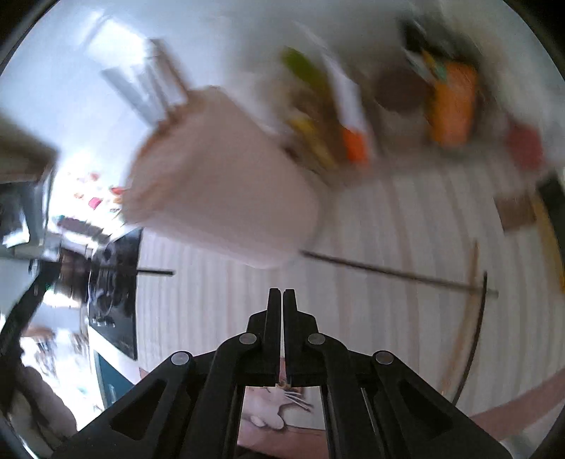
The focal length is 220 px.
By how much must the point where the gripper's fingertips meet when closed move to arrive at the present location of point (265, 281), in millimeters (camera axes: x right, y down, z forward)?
(-29, 36, 209)

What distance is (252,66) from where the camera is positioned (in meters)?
0.250

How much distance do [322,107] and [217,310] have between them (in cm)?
36.8

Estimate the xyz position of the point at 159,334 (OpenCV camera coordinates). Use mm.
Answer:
(-301, 240, 433)

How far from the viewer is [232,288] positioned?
36.5 centimetres

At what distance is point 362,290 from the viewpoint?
0.877 feet

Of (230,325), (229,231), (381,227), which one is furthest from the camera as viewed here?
(230,325)

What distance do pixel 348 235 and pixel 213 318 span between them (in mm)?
277

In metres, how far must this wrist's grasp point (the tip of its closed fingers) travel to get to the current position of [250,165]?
0.120

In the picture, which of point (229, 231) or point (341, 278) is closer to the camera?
point (229, 231)

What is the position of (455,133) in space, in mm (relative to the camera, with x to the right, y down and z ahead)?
(203, -120, 178)

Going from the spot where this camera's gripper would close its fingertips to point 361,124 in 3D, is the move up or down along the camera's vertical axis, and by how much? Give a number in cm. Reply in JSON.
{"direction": "up", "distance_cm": 15.4}

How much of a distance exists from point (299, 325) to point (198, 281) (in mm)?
372

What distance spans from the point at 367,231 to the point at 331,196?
7.7cm

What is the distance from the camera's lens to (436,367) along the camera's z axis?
188 mm

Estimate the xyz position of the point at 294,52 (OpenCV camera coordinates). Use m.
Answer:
(0.014, -0.227, 0.202)

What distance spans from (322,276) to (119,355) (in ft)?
2.271

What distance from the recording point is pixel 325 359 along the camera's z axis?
2.54 inches

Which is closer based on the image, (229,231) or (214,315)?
(229,231)

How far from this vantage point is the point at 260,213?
225 mm

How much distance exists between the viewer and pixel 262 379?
0.205 ft

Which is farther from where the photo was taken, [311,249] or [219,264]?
[219,264]

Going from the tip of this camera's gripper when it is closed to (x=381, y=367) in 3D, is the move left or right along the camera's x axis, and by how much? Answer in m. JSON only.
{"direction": "right", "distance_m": 0.032}

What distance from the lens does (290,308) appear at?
0.099 meters

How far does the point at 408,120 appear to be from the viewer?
0.191 metres

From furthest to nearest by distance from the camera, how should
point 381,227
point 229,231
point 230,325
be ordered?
1. point 230,325
2. point 381,227
3. point 229,231

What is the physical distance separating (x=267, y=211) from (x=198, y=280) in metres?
0.263
